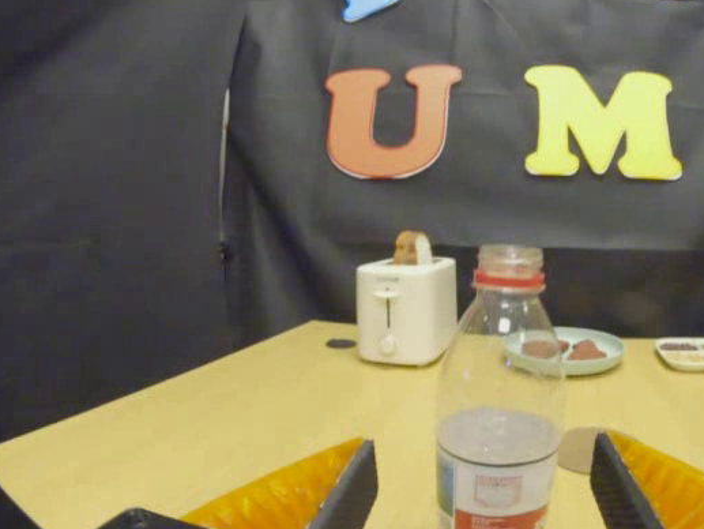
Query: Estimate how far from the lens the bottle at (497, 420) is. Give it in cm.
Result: around 17 centimeters
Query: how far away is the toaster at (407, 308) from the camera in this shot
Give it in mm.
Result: around 643 millimeters
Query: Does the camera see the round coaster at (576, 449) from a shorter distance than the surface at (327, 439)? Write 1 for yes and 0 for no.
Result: 1
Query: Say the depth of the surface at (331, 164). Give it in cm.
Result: around 101 centimeters
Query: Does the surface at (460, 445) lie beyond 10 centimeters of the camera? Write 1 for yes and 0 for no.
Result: 1
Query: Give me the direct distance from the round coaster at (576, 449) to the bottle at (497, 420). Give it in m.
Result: around 0.27 meters
